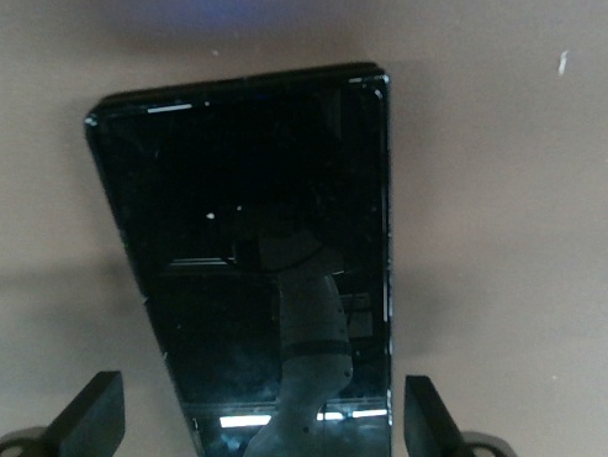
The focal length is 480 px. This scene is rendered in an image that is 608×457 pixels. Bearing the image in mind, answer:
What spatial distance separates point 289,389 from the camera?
0.16m

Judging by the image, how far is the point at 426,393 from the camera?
13.4 cm

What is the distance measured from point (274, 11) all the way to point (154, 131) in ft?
0.13

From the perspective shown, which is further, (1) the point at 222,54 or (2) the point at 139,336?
(2) the point at 139,336

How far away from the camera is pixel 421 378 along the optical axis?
14.3 cm

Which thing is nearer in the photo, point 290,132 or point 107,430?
point 290,132

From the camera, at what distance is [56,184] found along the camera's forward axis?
0.410ft

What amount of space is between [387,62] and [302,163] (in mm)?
32

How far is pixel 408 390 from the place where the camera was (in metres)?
0.14

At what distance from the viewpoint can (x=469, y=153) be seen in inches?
5.15

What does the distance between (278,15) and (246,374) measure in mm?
105

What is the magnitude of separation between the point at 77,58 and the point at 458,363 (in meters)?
0.16

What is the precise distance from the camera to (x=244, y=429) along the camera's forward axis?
0.17m

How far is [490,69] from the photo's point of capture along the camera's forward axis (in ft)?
0.39

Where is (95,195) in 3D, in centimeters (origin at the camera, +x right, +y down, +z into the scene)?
(-5.6, -0.9, 12.8)

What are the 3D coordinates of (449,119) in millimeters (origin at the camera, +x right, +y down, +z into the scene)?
(38, -29, 125)

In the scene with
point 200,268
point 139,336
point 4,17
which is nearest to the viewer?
point 4,17
